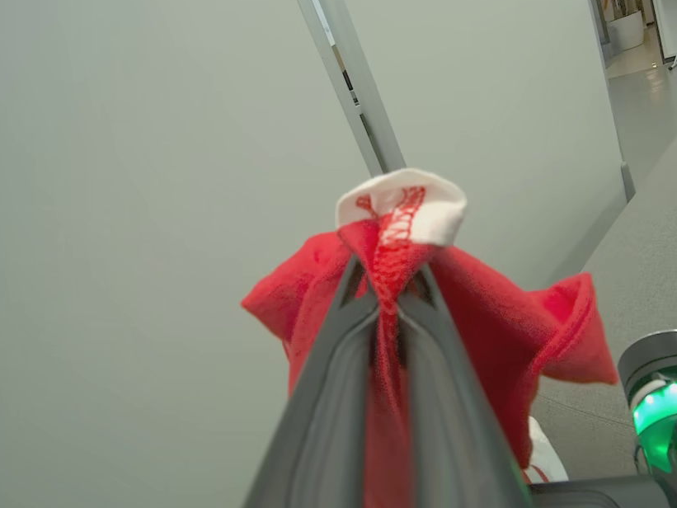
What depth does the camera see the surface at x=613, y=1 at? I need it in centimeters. Looks like 338.8 centimeters.
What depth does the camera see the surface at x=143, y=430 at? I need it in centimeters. Looks like 57.4 centimeters.
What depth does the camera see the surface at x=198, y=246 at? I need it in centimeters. Looks like 60.0 centimeters.
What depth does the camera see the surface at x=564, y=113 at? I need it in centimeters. Looks like 103.7 centimeters.
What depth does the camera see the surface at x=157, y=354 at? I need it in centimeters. Looks like 57.8 centimeters.
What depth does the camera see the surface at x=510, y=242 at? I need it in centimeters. Looks like 97.1 centimeters.
